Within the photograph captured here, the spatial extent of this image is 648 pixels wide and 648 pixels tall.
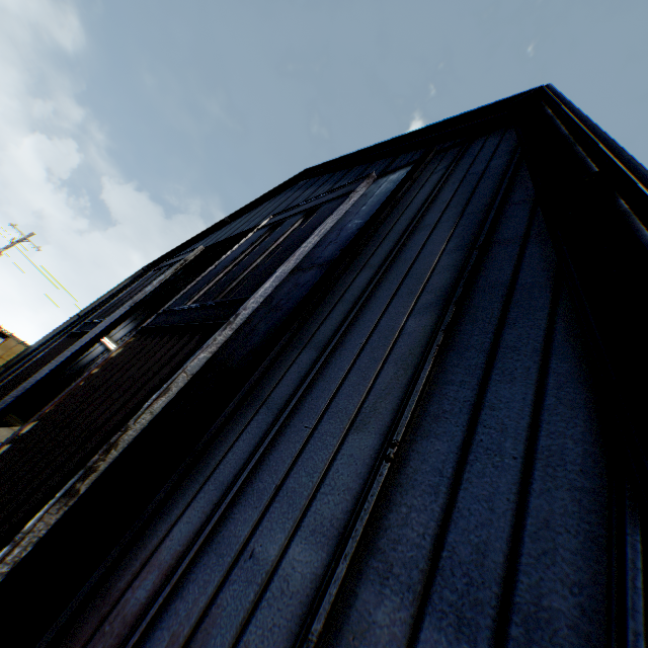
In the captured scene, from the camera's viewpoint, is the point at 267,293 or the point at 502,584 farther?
the point at 267,293

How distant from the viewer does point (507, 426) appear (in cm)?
209

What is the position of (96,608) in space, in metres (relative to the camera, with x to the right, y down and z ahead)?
(-1.85, 2.31, 2.64)

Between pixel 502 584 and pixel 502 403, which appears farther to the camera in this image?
pixel 502 403

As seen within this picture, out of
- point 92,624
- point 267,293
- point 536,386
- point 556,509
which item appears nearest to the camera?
point 556,509

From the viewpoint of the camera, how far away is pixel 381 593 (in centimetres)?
176

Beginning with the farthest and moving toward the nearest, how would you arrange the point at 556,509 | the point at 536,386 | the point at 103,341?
the point at 103,341
the point at 536,386
the point at 556,509

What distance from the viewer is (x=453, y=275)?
145 inches

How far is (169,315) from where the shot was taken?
8.38m

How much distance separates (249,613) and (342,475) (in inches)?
38.9

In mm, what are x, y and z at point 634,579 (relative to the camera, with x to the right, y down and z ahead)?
(1298, 1070, 1355)

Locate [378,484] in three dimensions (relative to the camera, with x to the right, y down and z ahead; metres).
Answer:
(0.37, 1.11, 2.24)

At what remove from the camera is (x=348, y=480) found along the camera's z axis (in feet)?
7.79

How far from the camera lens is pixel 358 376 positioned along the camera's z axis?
3189 millimetres

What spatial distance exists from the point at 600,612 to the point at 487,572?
0.43 meters

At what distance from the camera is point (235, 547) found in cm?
242

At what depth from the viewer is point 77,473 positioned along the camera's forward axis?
4.23 meters

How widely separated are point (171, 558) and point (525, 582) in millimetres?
2560

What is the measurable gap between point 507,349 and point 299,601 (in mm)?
2241

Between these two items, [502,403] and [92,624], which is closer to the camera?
[502,403]

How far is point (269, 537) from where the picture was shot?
235 cm

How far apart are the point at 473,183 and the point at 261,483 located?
17.9 feet

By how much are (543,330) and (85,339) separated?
48.6 ft
